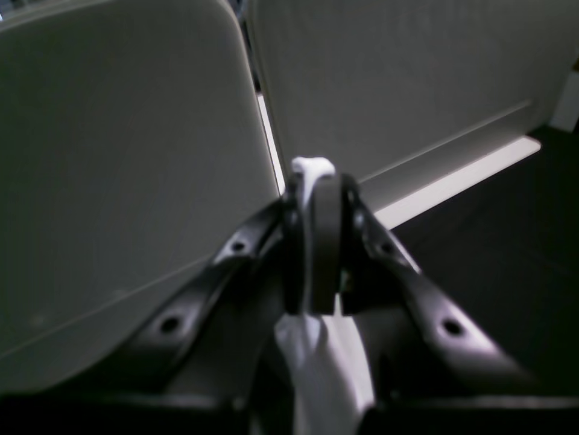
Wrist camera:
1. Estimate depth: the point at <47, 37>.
From the lens, the point at <47, 37> is about 12.0 in away.
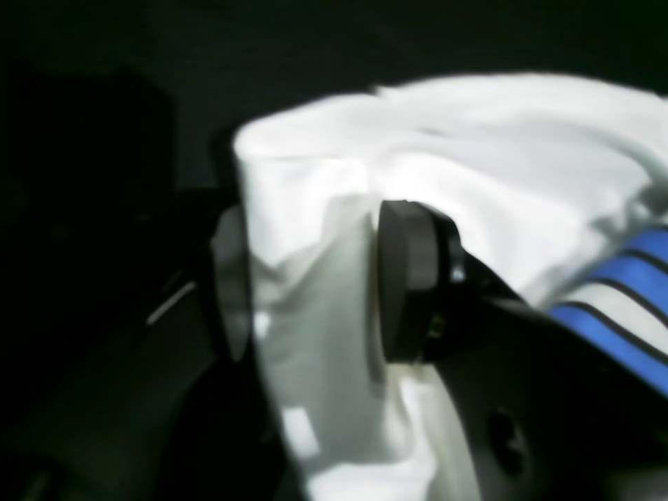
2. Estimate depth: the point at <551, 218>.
From the lens, the point at <551, 218> is about 5.5 in away.
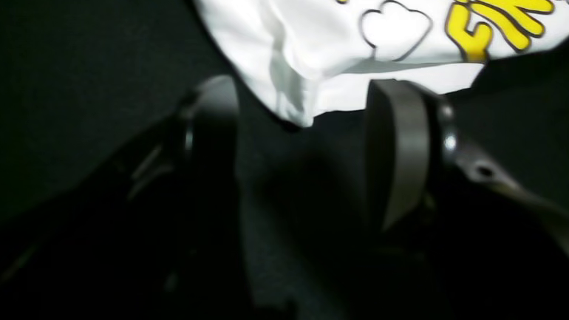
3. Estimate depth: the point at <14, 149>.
From the lens, the point at <14, 149> is about 9.9 in away.
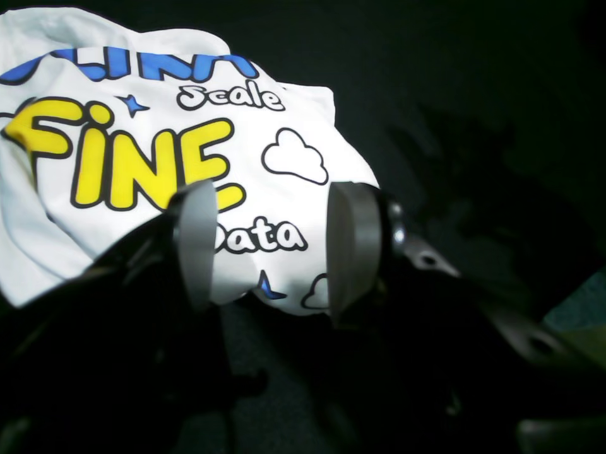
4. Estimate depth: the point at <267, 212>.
From the lens, the point at <267, 212> is about 8.7 in away.
